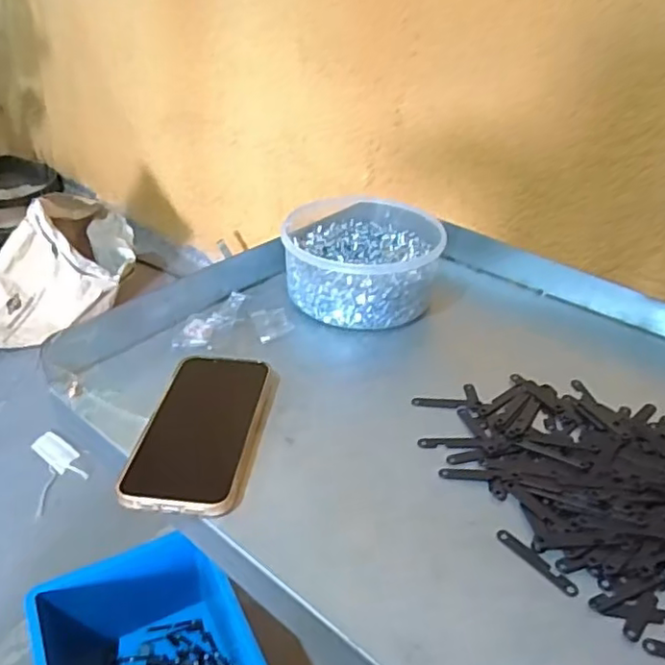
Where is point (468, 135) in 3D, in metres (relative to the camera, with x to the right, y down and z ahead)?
(0.313, -0.452, 1.444)

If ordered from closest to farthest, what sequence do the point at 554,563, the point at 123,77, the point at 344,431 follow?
the point at 554,563 < the point at 344,431 < the point at 123,77

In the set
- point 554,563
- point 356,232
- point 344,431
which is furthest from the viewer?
point 356,232

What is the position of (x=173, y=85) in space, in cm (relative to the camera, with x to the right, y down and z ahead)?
(-51.4, -80.0, 202.9)

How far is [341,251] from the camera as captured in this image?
612 millimetres

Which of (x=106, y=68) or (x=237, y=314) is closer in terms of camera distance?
(x=237, y=314)

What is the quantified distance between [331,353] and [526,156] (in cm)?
101.1

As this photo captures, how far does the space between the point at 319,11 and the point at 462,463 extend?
147.3cm

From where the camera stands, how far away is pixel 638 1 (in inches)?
43.52

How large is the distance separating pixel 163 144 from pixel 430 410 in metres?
1.982

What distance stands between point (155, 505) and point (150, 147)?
2.121m

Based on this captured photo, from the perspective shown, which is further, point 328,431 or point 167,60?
point 167,60

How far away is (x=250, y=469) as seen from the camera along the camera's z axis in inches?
16.12

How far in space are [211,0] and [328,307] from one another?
1592 millimetres

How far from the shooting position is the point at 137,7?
2027 millimetres

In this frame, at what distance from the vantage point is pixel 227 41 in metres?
1.829

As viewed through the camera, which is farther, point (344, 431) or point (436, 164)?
point (436, 164)

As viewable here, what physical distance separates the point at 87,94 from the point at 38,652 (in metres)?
2.126

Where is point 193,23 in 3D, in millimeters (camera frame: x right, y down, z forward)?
(-415, -923, 1877)

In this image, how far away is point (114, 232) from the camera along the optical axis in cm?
199.9

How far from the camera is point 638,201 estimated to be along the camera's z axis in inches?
48.62

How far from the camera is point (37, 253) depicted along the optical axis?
1.804 meters

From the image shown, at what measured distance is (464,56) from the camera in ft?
4.488
